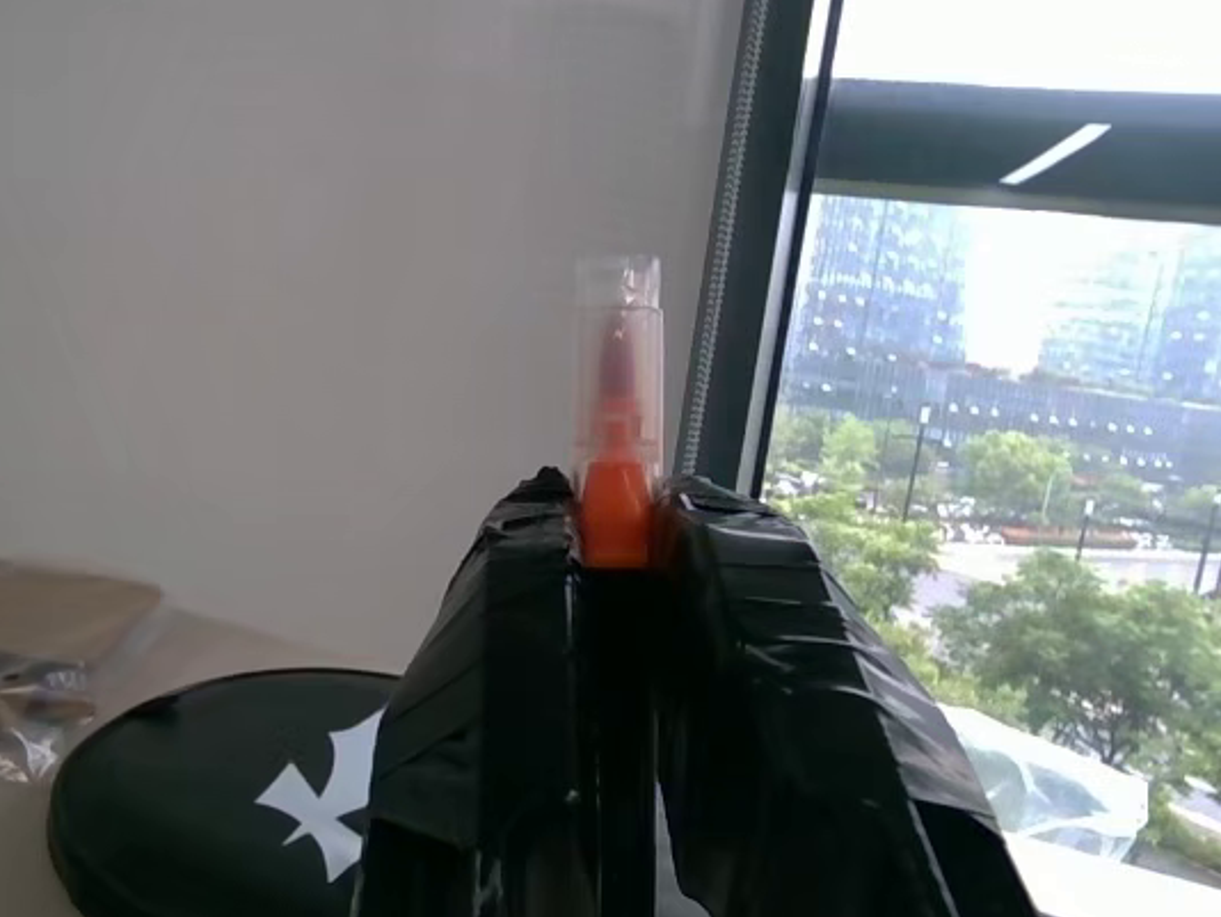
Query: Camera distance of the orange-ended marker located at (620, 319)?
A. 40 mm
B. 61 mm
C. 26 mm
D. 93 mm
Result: D
